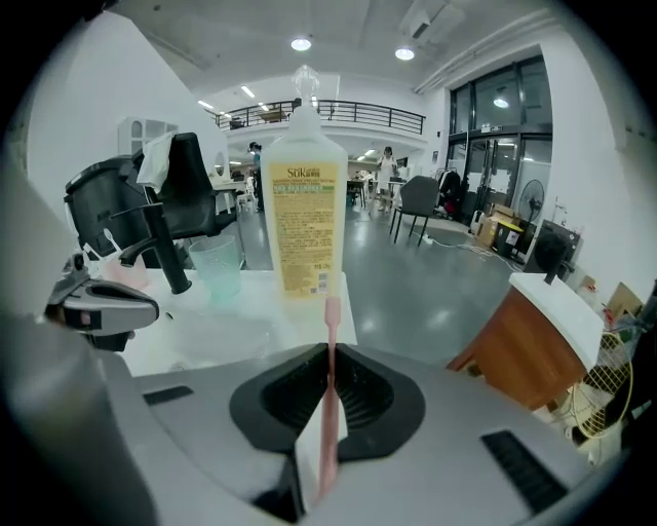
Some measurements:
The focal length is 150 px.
Point to a soap bottle, then give the depth in feet. Answer: column 303, row 207, 0.5 feet
